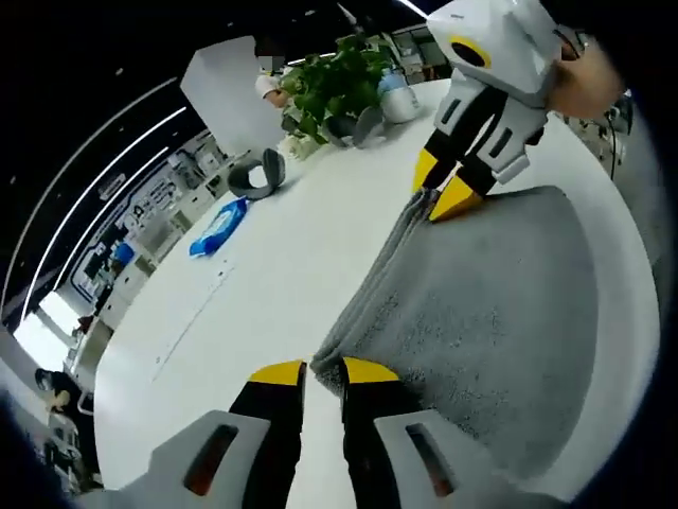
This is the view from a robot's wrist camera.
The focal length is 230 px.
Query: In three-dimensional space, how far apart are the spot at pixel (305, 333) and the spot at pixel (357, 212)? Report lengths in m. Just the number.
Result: 0.171
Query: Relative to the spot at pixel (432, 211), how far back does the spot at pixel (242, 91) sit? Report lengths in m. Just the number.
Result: 2.105
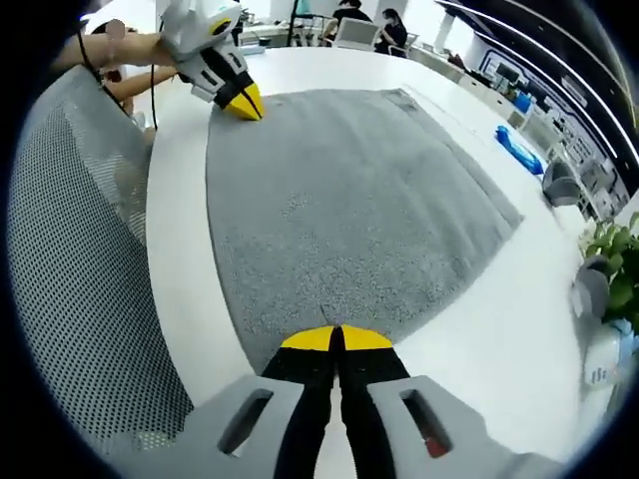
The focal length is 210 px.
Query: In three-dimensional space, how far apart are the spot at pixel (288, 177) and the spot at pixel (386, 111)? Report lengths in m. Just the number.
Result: 0.225
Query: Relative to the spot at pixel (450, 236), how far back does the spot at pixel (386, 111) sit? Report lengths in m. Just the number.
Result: 0.116
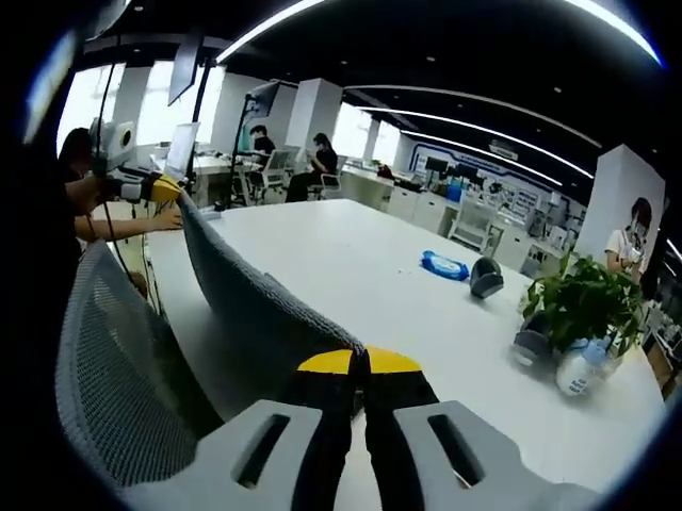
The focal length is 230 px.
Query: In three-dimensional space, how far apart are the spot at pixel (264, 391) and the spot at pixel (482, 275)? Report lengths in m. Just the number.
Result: 0.721
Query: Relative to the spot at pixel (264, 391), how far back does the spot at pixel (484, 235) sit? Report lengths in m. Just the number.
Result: 2.127
